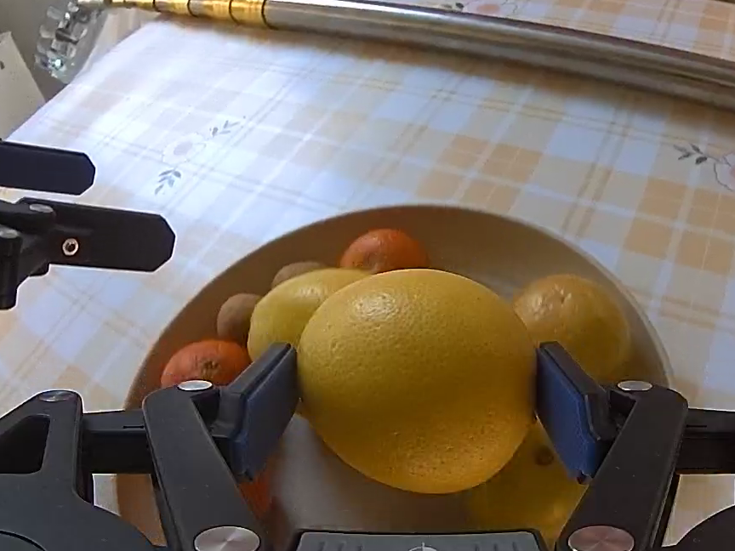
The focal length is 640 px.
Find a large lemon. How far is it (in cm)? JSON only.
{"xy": [418, 379], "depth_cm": 11.6}
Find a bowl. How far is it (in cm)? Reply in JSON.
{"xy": [646, 337], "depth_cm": 20.3}
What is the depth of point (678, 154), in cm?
30.3
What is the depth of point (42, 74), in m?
1.199
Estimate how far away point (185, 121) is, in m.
0.406
